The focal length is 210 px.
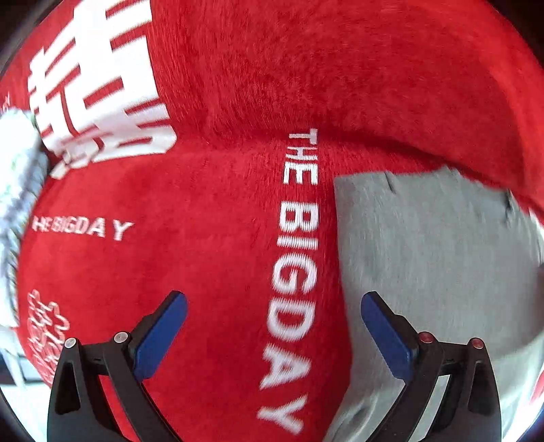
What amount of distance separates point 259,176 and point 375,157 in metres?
0.123

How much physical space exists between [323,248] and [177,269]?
0.404 feet

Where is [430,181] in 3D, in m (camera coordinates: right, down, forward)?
(0.163, -0.051, 0.171)

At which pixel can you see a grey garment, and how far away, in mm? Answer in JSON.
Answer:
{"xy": [432, 258], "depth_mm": 130}

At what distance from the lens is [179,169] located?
0.689 feet

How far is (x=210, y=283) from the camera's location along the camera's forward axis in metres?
0.161

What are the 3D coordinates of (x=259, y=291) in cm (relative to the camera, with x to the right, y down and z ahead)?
(-1.0, 4.6, 15.4)

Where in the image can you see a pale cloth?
(15, 190)

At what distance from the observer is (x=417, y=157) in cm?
19.2

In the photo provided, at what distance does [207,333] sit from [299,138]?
20.5cm

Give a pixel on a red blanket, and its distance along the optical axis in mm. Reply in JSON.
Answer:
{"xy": [211, 244], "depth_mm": 174}

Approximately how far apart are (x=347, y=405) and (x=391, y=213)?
15.0 centimetres

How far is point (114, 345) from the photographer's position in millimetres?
56

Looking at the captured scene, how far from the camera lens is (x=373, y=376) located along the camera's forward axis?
0.101m

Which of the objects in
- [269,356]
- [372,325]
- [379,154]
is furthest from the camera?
[379,154]

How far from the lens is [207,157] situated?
8.39 inches

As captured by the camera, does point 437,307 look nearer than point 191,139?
Yes

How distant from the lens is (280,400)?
11.6 centimetres

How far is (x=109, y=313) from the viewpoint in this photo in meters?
0.146

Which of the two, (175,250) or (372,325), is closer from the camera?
(372,325)
